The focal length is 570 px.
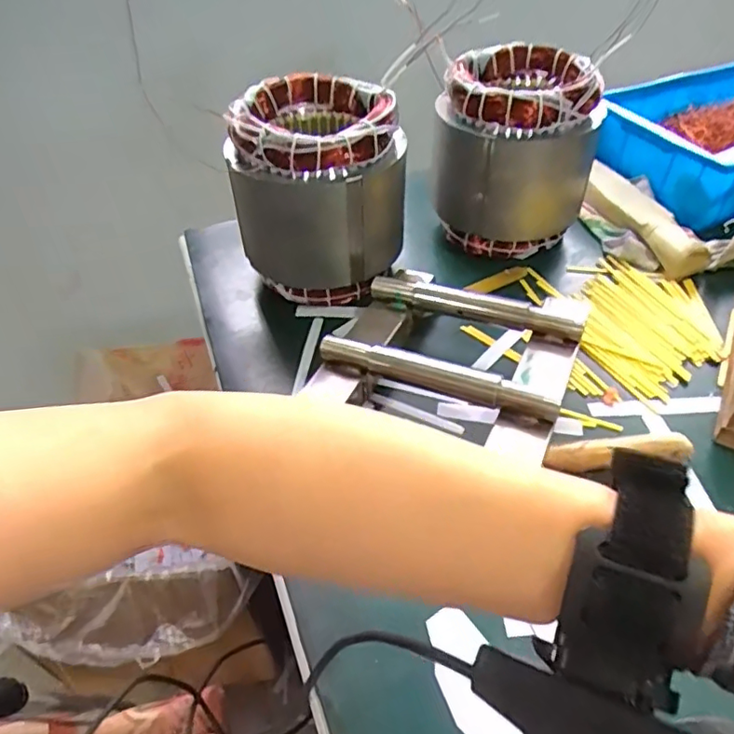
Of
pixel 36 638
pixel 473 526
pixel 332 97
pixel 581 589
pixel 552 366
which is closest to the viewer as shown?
pixel 581 589

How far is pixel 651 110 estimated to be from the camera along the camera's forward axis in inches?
28.24

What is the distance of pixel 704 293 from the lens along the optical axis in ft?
1.802

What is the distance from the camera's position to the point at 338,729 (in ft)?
1.001

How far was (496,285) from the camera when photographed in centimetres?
56.0

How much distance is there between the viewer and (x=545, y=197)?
0.555m

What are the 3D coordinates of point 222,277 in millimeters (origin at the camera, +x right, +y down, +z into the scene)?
(-149, -93, 584)

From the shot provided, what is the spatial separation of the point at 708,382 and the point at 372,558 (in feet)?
1.280

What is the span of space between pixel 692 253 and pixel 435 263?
0.819 ft

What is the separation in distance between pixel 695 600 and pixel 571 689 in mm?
54

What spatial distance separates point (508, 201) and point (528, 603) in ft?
1.450

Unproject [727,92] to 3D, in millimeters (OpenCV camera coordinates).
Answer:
(470, -357, 738)

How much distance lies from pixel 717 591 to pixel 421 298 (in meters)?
0.357

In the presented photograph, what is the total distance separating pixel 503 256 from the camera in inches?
22.93

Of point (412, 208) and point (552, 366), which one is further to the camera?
point (412, 208)

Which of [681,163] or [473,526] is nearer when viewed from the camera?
[473,526]

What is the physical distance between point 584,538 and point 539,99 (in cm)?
43.5

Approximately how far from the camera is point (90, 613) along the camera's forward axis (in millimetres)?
656

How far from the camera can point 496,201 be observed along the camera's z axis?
55.1 centimetres

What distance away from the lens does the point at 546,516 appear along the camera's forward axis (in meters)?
0.177

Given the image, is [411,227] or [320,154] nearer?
[320,154]

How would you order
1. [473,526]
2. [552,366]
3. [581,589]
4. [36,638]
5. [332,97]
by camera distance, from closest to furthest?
[581,589] < [473,526] < [552,366] < [332,97] < [36,638]

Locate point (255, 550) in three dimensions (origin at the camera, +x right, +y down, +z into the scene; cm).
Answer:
(-4.2, 6.9, 21.2)
